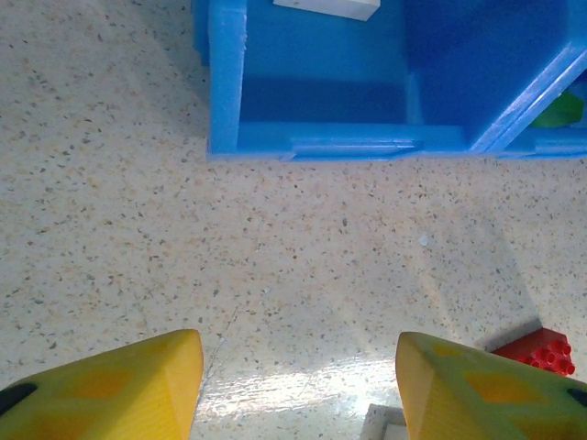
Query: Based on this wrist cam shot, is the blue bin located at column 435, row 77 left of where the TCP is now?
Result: nope
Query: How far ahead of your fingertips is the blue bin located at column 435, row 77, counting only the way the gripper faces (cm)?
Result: 17.1 centimetres forward.
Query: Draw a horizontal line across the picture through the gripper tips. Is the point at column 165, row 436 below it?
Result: Yep.
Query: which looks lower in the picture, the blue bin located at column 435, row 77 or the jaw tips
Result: The jaw tips.
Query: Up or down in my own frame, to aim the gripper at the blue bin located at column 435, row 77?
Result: Up.
